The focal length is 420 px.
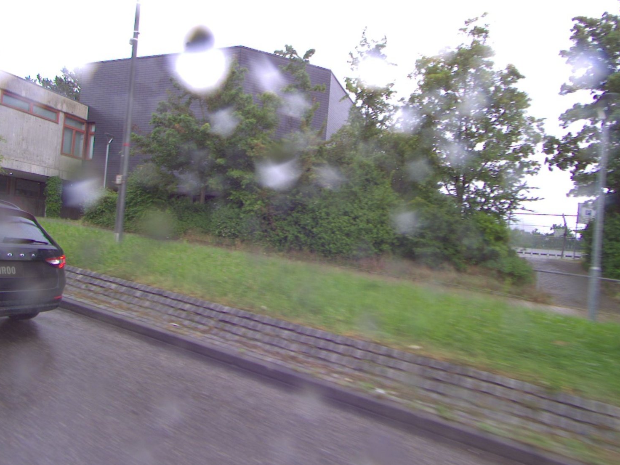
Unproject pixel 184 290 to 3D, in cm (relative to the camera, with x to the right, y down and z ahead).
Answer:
(-191, 85, 627)

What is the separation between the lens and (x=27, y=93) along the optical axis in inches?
904

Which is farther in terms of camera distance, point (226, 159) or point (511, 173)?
point (511, 173)

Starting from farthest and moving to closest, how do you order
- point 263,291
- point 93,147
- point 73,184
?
point 73,184 → point 93,147 → point 263,291

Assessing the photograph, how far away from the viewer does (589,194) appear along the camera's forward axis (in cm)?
1659

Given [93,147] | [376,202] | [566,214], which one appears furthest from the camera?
[566,214]

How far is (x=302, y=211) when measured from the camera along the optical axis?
49.3 feet

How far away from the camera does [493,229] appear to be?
1415 centimetres

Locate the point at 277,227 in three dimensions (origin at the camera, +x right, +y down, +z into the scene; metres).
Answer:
(-1.18, -0.18, 14.92)

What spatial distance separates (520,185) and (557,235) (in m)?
34.8

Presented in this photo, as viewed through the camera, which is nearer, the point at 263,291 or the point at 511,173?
the point at 263,291

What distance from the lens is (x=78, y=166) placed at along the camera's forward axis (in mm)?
26493

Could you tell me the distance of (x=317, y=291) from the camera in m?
6.39

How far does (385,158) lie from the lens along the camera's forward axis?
1766cm

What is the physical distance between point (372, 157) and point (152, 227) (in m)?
9.49

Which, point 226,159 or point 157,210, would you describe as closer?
point 226,159

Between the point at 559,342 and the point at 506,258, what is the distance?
395 inches

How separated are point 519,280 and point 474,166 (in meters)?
4.36

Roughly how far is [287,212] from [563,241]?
41105 millimetres

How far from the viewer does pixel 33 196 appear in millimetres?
27716

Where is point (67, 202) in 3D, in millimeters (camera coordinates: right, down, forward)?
(-17977, -2128, 30191)

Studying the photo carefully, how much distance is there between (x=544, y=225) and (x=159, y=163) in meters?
43.8

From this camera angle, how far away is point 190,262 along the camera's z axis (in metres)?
7.95
